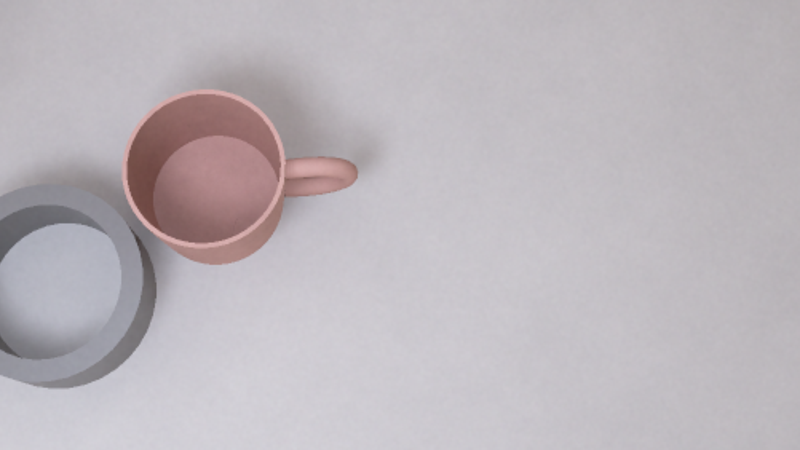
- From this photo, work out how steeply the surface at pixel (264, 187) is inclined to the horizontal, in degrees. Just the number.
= 0
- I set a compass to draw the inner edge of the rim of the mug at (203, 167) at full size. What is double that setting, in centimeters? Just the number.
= 7.4
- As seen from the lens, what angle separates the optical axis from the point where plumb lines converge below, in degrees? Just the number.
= 11
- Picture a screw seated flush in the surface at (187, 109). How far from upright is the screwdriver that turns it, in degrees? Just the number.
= 87
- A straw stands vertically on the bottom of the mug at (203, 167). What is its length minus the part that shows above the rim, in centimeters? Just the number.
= 6.7
